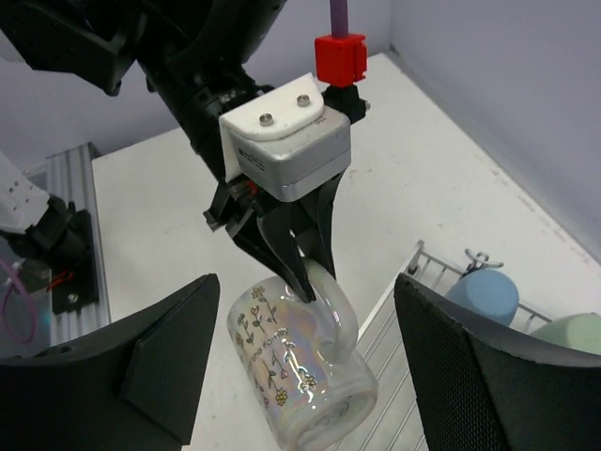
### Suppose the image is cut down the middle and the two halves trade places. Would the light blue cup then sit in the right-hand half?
No

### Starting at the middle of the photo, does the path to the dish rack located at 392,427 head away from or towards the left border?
Away from

